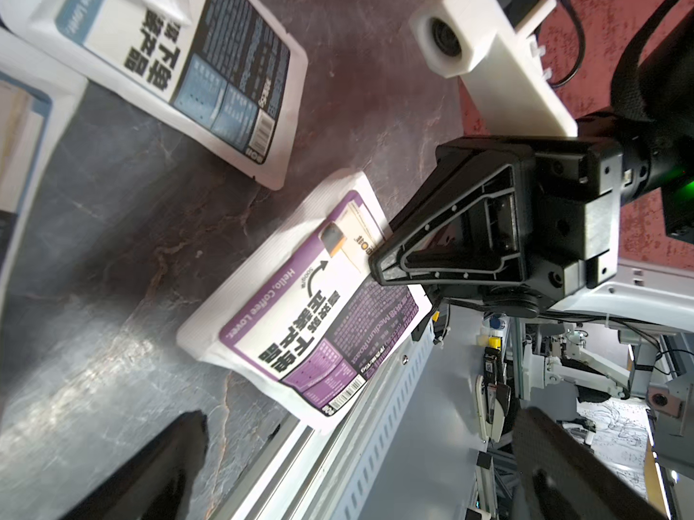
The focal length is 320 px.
What's the spacing between the jaw tips and the purple-labelled coffee bean bag located at (327, 299)? [inches] Tell me briefly. 2.4in.
